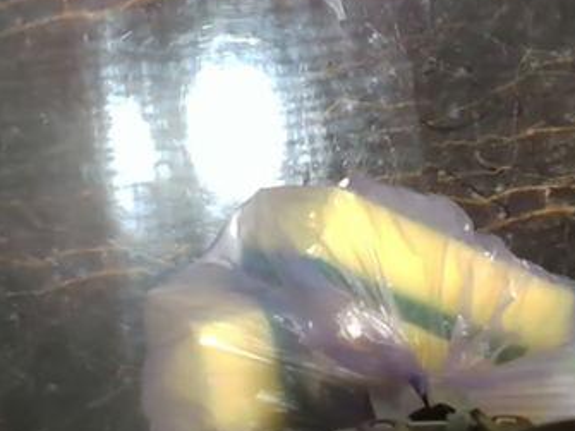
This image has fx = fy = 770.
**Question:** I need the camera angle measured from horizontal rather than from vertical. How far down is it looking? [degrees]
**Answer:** 87

